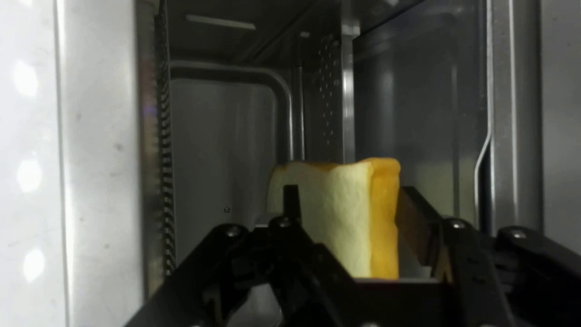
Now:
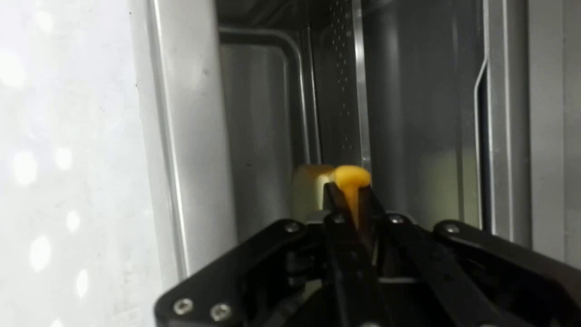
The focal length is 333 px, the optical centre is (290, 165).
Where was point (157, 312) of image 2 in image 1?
on the gripper
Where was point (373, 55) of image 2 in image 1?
[366, 103]
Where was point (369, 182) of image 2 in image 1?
moved
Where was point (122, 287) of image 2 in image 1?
out of view
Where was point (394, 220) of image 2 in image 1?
on the gripper
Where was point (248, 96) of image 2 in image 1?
[233, 135]
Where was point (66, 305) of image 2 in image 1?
out of view
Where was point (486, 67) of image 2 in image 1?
[493, 137]
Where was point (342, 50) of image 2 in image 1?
[332, 96]
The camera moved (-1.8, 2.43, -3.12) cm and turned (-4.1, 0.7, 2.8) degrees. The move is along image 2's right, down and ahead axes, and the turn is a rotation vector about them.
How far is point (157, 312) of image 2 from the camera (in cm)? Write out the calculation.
In image 1: it moves with the camera, so can't triangulate
Estimated depth ≈ 8.0 cm
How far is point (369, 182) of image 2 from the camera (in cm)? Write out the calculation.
In image 1: it moved, so can't triangulate
Estimated depth ≈ 16.9 cm
